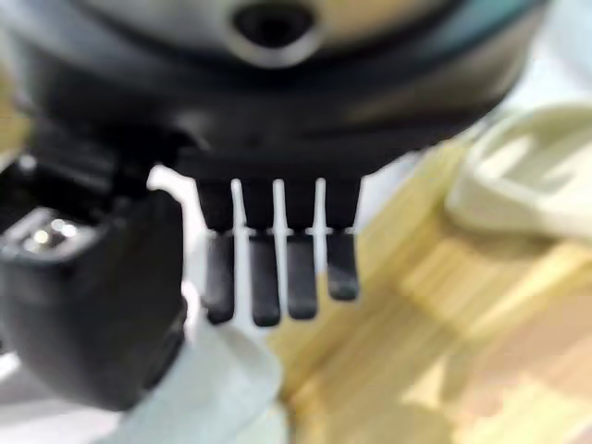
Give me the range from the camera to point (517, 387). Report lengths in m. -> Close to 0.148 m.
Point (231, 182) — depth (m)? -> 0.110 m, roughly.
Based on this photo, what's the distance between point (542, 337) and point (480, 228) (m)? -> Best guess: 0.118 m.
